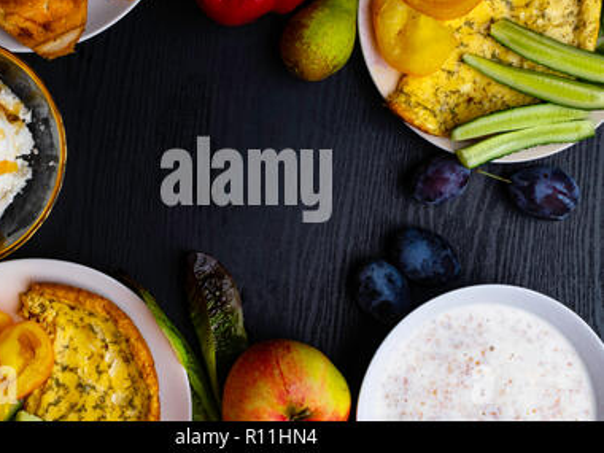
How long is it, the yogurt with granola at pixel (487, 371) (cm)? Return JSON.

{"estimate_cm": 12.6}

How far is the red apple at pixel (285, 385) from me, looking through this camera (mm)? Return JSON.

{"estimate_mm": 624}

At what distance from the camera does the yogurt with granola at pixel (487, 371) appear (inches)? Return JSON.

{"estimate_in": 26.7}

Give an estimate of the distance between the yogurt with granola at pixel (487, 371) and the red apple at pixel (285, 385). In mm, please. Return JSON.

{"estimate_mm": 141}

